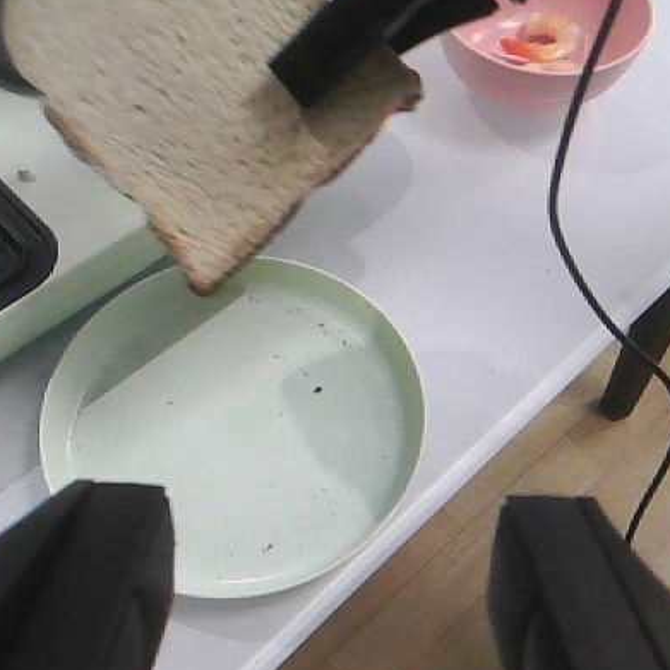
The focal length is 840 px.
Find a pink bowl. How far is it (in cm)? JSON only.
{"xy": [540, 88], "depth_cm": 49.2}
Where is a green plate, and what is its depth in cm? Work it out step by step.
Location: (263, 400)
Edges: (103, 307), (376, 529)
Size in the image = √((376 − 103)² + (529 − 307)²) = 352 px
Actual size ≈ 17.9 cm
Depth = focal length × actual size ÷ size in the image = 840 × 17.9 ÷ 352 = 42.7 cm
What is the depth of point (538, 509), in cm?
10.5
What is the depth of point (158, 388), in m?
0.43
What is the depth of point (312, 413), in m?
0.42
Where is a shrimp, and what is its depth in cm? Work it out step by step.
Location: (549, 36)
Edges: (516, 36), (580, 36)
Size in the image = 580 − 516 = 64 px
Actual size ≈ 4.1 cm
Depth = focal length × actual size ÷ size in the image = 840 × 4.1 ÷ 64 = 53.8 cm
